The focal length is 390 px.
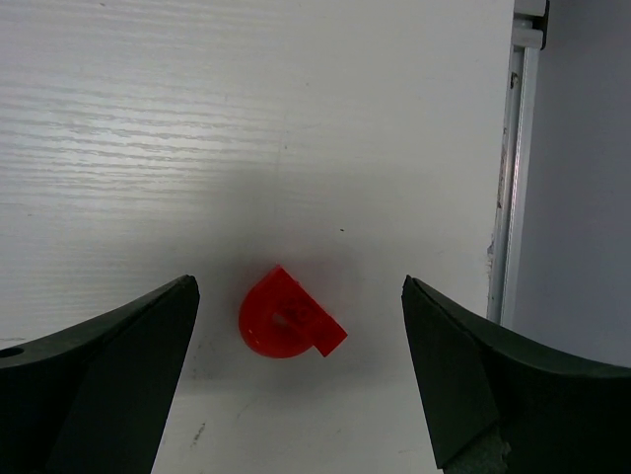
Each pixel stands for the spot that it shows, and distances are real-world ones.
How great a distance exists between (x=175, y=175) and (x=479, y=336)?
0.144m

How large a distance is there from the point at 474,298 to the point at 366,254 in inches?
2.94

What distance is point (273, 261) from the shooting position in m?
0.194

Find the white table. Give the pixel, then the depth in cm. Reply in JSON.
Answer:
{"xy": [147, 118], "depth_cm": 17.0}

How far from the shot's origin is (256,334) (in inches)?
7.32

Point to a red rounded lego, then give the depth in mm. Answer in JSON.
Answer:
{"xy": [289, 326], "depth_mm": 190}

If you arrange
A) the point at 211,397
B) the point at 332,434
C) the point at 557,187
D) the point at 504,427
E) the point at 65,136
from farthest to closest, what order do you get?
the point at 557,187 → the point at 332,434 → the point at 211,397 → the point at 65,136 → the point at 504,427

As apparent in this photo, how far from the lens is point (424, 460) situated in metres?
0.236

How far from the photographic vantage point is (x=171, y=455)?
197mm

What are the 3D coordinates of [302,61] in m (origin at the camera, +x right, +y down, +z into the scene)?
(-0.006, -0.085, 0.181)

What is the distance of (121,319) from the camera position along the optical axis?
0.099 meters

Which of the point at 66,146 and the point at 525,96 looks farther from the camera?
the point at 525,96

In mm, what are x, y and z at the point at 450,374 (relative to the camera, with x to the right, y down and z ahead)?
(35, 34, 99)

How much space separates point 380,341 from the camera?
0.706 ft

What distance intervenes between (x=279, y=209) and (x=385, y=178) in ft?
0.188

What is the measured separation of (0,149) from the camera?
0.519 ft

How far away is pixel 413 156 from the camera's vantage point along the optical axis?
0.202 metres

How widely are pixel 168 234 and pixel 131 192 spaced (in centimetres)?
2.5

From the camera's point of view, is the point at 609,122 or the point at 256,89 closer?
the point at 256,89

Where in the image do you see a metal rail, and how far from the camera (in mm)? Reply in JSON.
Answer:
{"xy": [513, 197], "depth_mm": 244}
